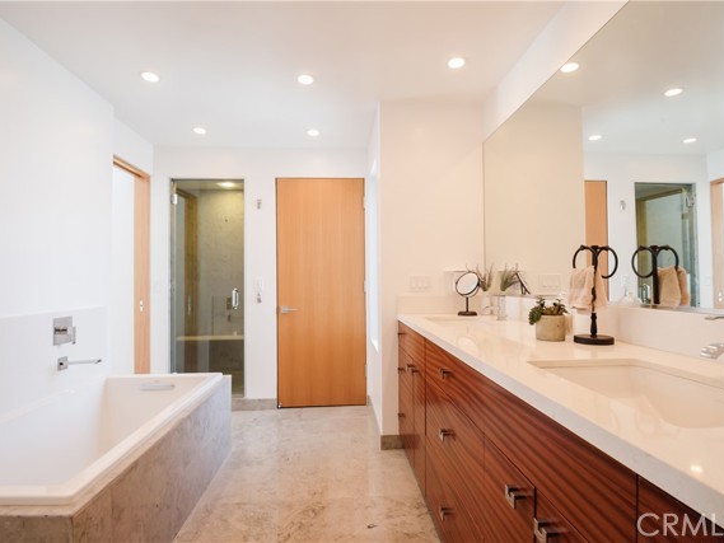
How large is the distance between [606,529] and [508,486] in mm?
337

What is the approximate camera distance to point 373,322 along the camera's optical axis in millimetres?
3302

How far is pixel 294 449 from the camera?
2.57 m

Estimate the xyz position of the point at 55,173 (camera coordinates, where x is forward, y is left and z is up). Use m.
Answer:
(2.09, 1.69, 0.54)

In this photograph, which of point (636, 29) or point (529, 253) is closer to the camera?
point (636, 29)

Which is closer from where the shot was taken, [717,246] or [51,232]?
[717,246]

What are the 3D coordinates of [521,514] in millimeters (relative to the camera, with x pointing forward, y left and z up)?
(848, -359, -548)

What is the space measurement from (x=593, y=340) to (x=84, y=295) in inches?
107

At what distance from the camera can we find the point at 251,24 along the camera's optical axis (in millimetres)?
1795

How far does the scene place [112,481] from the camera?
1237 mm

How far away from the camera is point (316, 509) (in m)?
1.88

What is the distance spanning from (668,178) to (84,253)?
2.92 metres

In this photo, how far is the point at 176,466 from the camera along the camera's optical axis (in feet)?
5.59

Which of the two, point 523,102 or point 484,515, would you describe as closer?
point 484,515

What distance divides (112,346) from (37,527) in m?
2.20

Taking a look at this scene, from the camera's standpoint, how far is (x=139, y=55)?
2.03 meters

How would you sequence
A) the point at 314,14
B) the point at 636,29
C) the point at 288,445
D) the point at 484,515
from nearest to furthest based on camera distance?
1. the point at 484,515
2. the point at 636,29
3. the point at 314,14
4. the point at 288,445

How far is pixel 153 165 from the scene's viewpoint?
344 centimetres

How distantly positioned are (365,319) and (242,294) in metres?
1.18

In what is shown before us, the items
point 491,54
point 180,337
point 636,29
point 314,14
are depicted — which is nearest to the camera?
point 636,29

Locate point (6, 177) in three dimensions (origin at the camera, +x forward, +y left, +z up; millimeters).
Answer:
(1777, 1663, 441)

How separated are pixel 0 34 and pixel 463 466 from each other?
269 cm

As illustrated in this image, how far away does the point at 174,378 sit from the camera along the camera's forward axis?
2469 mm
